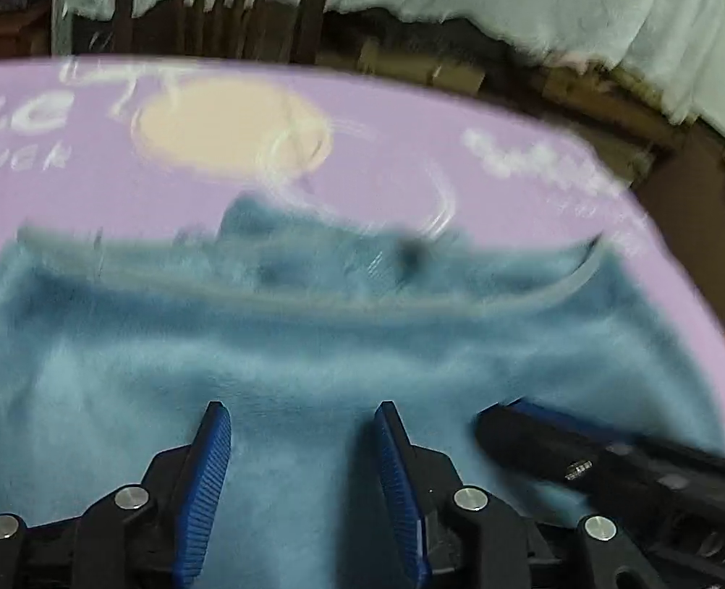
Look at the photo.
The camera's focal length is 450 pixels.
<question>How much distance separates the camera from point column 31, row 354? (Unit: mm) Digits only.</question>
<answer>104</answer>
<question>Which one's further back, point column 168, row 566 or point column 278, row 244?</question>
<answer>point column 278, row 244</answer>
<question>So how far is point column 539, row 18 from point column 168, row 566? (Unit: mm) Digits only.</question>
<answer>1244</answer>
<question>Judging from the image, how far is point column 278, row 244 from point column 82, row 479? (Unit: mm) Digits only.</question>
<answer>111</answer>
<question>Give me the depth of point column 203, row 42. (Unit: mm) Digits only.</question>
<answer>703</answer>
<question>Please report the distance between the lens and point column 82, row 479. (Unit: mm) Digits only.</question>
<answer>94</answer>
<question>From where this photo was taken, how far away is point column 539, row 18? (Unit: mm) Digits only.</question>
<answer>917</answer>
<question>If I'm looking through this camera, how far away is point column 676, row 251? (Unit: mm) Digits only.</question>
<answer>1289</answer>
